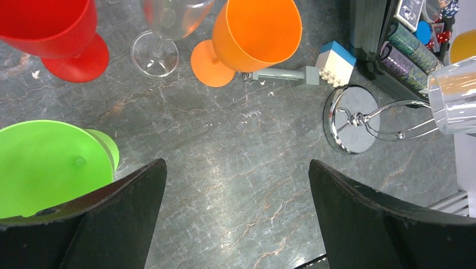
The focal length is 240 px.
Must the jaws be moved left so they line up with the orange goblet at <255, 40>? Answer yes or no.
no
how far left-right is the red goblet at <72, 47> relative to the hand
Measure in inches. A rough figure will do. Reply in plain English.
To line the gripper up with the red goblet at <72, 47>, it needs to move 5 inches to the left.
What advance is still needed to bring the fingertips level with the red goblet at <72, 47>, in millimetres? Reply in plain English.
The along-axis distance from the fingertips to the red goblet at <72, 47> works out to 99 millimetres.
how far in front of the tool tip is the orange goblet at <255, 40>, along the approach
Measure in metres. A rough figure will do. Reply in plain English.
The gripper's remaining advance to be level with the orange goblet at <255, 40> is 0.20 metres.
